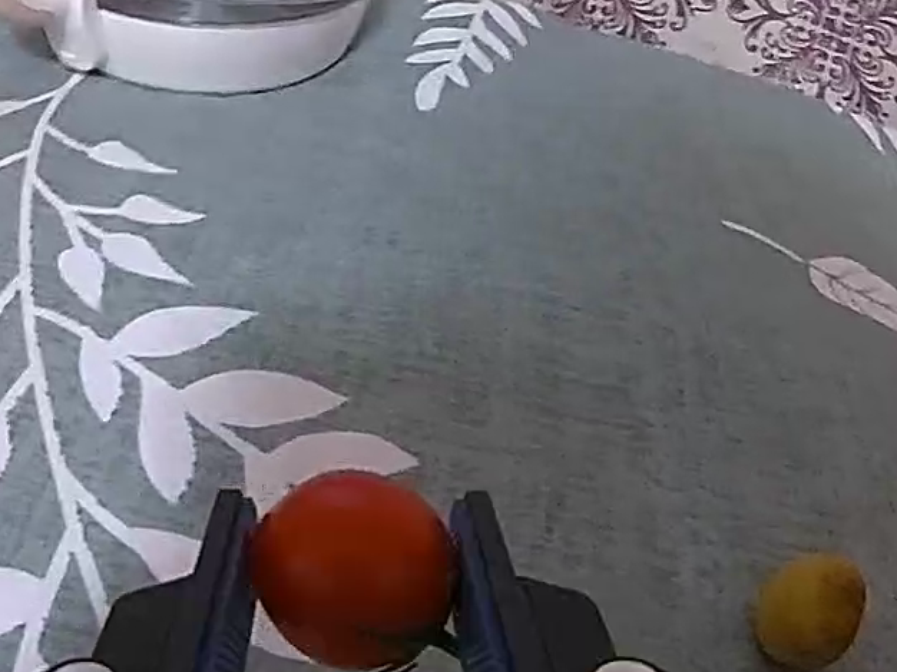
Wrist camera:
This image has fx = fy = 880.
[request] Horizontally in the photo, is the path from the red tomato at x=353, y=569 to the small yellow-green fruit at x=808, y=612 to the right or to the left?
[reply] Right
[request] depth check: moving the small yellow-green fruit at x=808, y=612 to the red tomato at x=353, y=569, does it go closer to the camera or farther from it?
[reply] Closer
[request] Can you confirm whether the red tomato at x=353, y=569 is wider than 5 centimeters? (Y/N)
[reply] N
